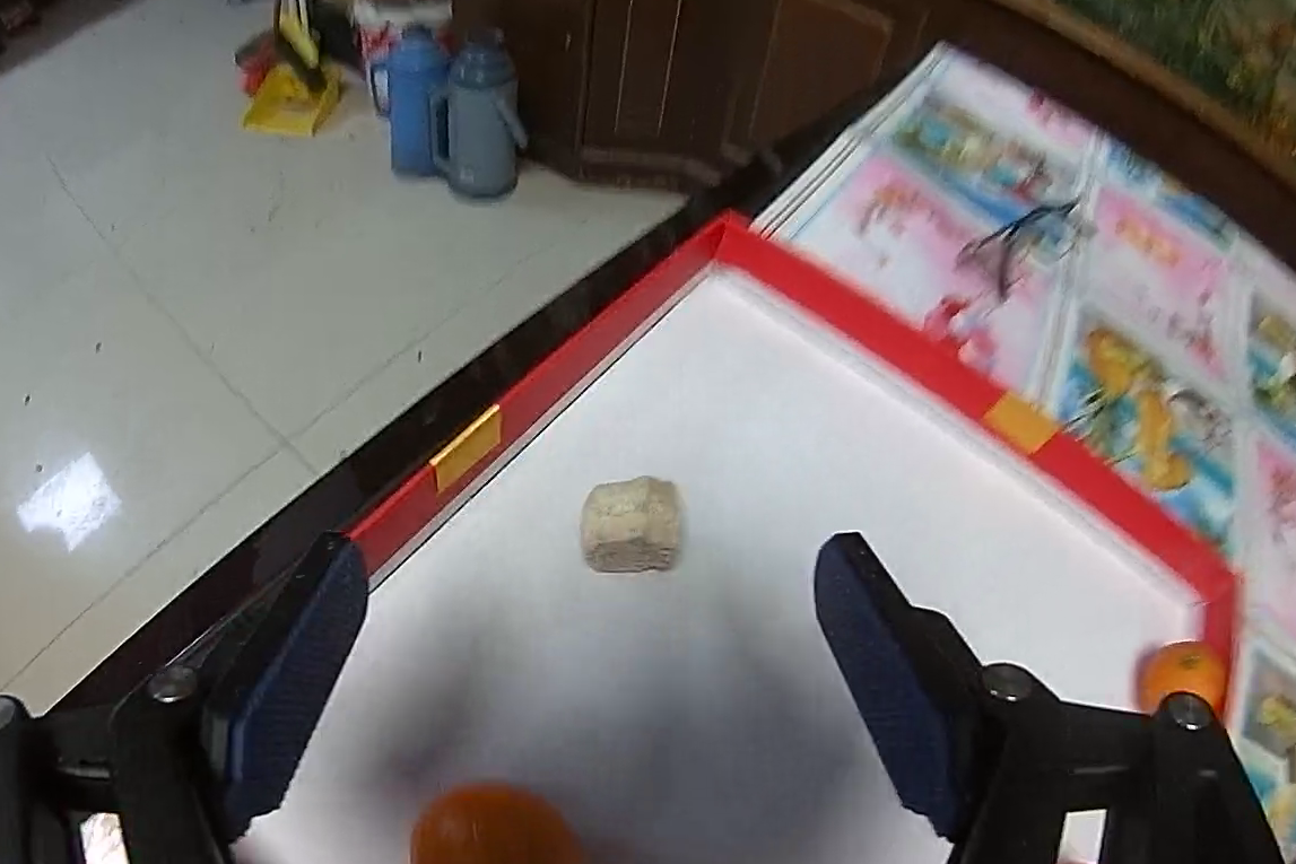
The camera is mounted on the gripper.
Prompt: Toward the orange located at (495, 856) in the image: is the beige chunk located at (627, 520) moved up or down?
Response: down

Prompt: The beige chunk is where the orange located at (495, 856) needs to go. Does it have to move closer to the camera or farther from the camera?
Response: farther

Prompt: Is the beige chunk thinner than 42 millimeters in width?
Response: Yes.

